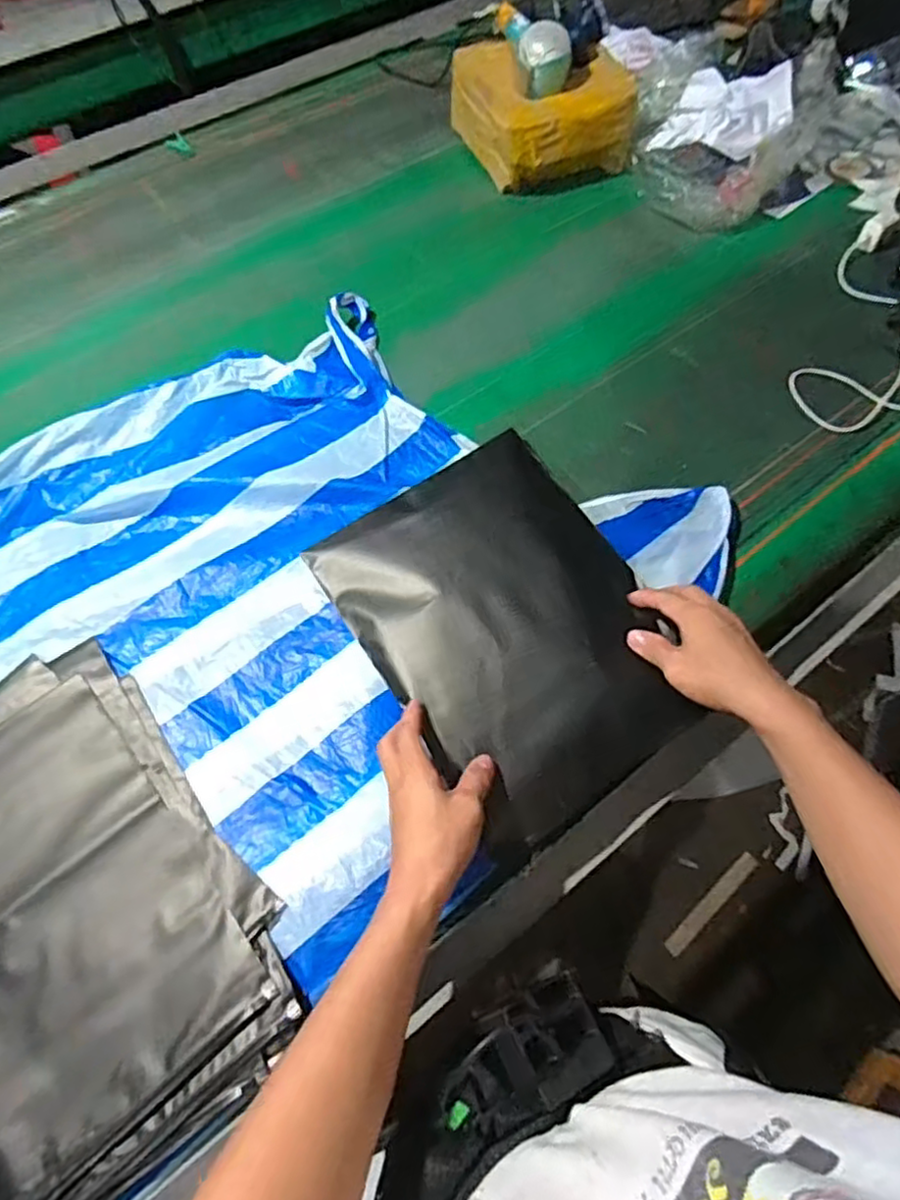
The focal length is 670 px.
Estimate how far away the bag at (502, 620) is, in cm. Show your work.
Edge pixels: (407, 489), (602, 798)
True size: about 33.4 cm
Apparent size = sqrt((602 - 407)^2 + (798 - 489)^2) = 365 px
Distance = focal length * true size / apparent size = 670 * 33.4 / 365 = 61.3 cm
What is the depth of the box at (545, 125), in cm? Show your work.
Edge pixels: (449, 116), (636, 116)
True size: about 28.1 cm
Apparent size = 636 - 449 = 187 px
Distance = focal length * true size / apparent size = 670 * 28.1 / 187 = 100.7 cm
